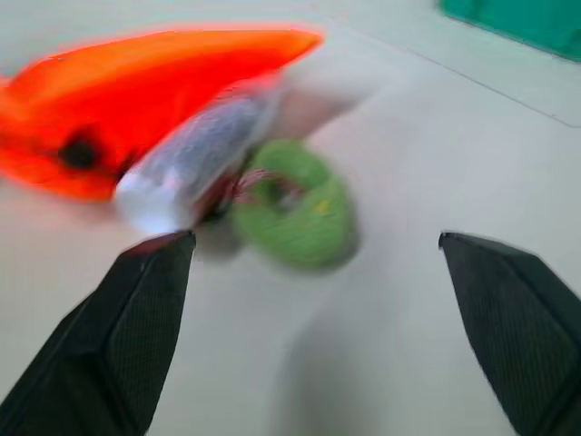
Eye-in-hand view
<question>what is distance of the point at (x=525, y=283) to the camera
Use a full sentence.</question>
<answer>The camera is separated from the point at (x=525, y=283) by 2.6 in.</answer>
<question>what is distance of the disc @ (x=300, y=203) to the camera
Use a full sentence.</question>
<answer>The camera is separated from the disc @ (x=300, y=203) by 6.7 in.</answer>
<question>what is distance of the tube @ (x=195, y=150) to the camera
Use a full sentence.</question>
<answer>The camera is separated from the tube @ (x=195, y=150) by 6.1 in.</answer>
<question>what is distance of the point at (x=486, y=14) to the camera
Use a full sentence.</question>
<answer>The camera is separated from the point at (x=486, y=14) by 13.0 in.</answer>
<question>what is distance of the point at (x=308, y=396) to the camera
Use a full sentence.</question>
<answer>The camera is separated from the point at (x=308, y=396) by 4.9 in.</answer>
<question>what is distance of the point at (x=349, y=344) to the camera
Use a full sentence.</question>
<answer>The camera is separated from the point at (x=349, y=344) by 5.3 in.</answer>
